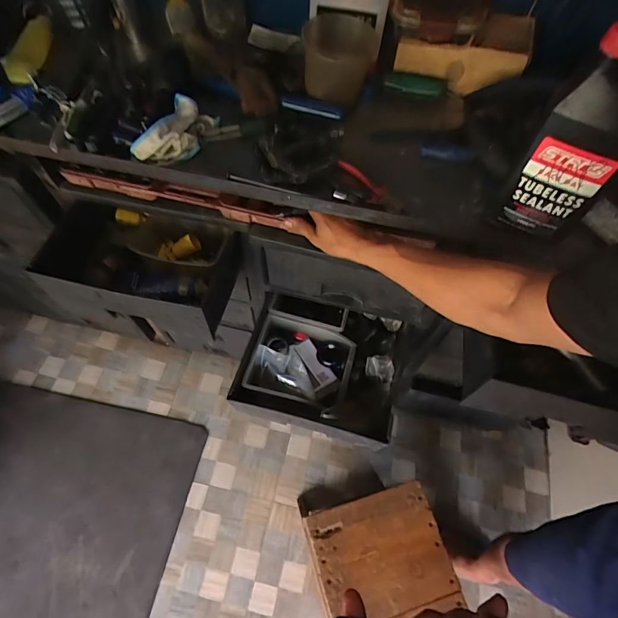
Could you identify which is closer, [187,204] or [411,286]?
[411,286]

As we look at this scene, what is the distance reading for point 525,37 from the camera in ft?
2.194

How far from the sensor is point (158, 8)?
71.1 cm

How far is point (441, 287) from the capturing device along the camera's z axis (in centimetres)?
50.4

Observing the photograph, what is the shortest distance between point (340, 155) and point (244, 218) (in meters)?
0.194

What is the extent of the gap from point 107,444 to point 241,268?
0.768 metres

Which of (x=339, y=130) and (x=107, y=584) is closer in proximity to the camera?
(x=339, y=130)

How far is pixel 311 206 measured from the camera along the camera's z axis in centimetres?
58.7

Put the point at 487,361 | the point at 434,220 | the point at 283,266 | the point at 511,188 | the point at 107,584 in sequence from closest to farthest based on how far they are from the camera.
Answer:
the point at 511,188 → the point at 434,220 → the point at 487,361 → the point at 283,266 → the point at 107,584

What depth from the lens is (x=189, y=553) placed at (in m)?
1.115

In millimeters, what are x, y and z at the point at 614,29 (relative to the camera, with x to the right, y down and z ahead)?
(272, -249, 358)

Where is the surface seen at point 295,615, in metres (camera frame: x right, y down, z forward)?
(-0.035, 0.813, 1.066)

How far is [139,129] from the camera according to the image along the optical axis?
597 mm

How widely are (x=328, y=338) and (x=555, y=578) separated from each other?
0.540 metres

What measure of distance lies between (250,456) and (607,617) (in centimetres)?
91.8

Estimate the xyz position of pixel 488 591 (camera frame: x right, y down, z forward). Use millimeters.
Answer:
(526, 830, 1180)

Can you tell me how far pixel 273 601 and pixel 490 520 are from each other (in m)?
0.654

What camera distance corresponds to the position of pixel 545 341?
1.415 ft

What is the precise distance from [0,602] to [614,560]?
4.465 ft

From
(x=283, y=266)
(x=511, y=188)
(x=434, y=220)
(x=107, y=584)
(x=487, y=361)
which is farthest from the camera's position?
(x=107, y=584)

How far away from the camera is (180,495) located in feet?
3.881

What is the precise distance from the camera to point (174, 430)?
125.5 cm

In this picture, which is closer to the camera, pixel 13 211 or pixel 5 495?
pixel 13 211
